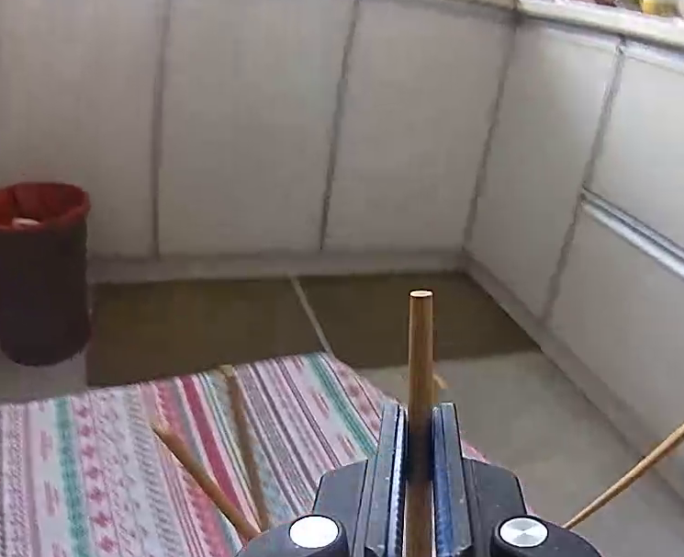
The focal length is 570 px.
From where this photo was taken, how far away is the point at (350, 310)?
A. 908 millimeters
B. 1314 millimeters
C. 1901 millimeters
B. 1314 millimeters
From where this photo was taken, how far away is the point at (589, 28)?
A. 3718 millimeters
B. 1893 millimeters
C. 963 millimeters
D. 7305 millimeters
C. 963 millimeters
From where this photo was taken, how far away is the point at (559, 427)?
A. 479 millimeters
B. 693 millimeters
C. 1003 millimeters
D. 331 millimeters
C. 1003 millimeters
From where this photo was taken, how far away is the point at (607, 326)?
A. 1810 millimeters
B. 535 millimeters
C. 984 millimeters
C. 984 millimeters
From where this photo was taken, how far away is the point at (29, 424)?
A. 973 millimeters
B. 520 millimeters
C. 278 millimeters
B. 520 millimeters
